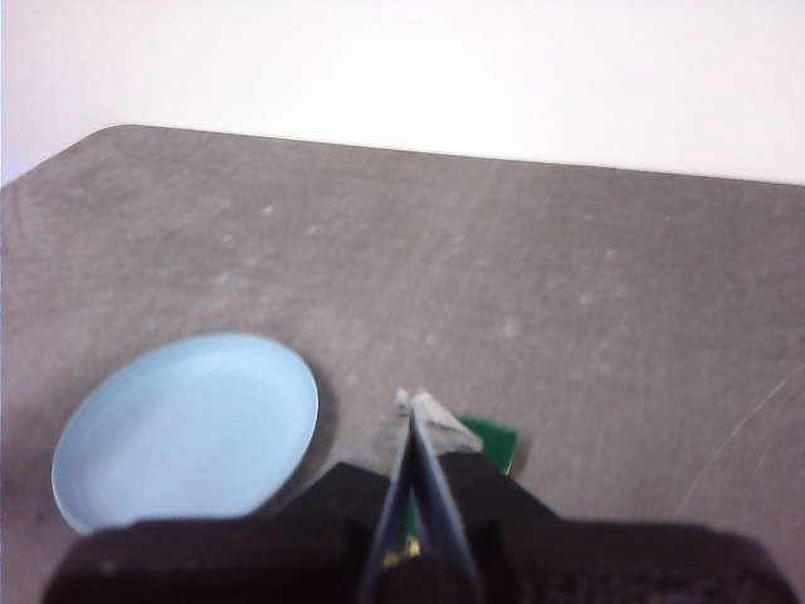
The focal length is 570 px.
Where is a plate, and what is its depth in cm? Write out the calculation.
Location: (196, 430)
Edge pixels: (58, 444), (316, 415)
Apparent size = √((316 − 58)² + (444 − 415)²) = 260 px
Physical size ≈ 19.7 cm
Depth = focal length × physical size ÷ apparent size = 570 × 19.7 ÷ 260 = 43.2 cm
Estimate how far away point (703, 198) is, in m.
0.684
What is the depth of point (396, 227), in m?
0.686
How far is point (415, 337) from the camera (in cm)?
53.8
